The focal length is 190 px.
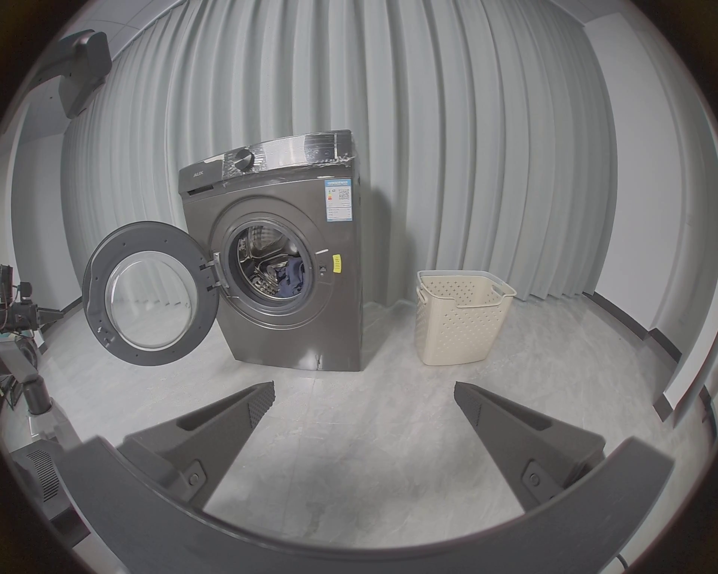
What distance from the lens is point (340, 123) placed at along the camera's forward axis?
2.572ft

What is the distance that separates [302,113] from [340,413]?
1.36 metres

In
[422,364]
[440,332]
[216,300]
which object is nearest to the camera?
[216,300]

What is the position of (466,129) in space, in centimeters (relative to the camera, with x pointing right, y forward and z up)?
(54.8, 75.0, 81.5)

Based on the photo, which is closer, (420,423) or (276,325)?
(420,423)

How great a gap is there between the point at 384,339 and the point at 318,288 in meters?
0.51

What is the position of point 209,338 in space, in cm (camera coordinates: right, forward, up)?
(-87.8, 94.2, -30.2)

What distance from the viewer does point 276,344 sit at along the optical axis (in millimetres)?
711

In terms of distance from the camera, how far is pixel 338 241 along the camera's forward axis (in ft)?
1.74

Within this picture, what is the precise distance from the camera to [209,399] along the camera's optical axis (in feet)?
1.96

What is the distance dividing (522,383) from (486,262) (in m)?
0.75

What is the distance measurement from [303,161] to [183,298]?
554 mm

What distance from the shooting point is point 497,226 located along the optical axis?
3.328ft

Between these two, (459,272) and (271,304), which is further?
(459,272)

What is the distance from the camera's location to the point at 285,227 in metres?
0.52

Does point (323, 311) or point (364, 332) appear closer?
point (323, 311)

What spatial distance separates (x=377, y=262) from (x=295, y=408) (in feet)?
2.73

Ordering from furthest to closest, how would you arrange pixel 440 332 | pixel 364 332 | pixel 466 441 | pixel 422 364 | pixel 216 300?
pixel 364 332, pixel 422 364, pixel 440 332, pixel 216 300, pixel 466 441

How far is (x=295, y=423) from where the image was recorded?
0.56 m

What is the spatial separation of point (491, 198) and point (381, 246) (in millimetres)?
707

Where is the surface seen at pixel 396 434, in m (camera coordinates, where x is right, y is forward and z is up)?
(0.118, 0.524, -0.473)

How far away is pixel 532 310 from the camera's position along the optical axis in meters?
1.09

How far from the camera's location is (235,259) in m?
0.61
